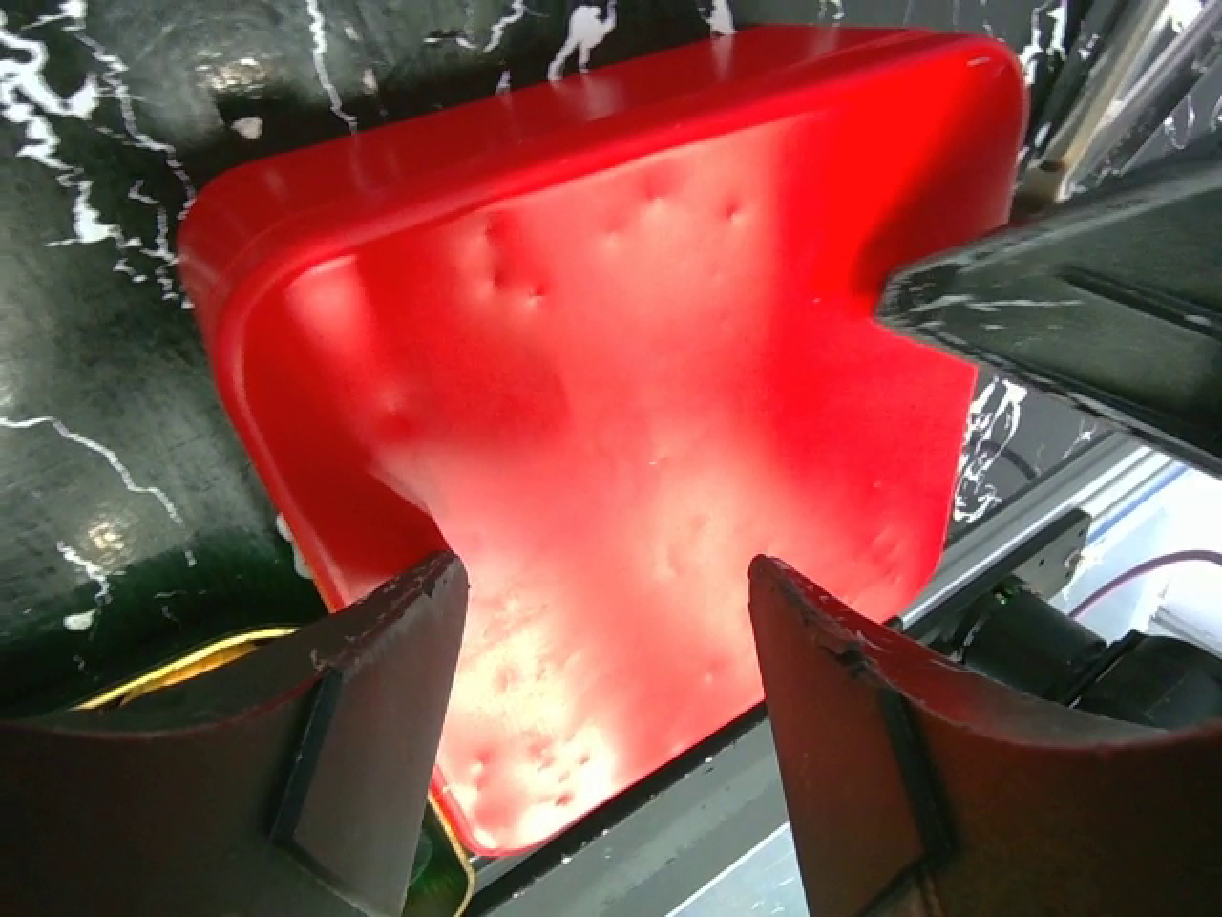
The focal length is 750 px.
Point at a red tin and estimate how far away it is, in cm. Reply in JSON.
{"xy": [631, 344], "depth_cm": 14.4}
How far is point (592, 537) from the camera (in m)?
0.163
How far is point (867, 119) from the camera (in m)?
0.148
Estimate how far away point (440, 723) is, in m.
0.135
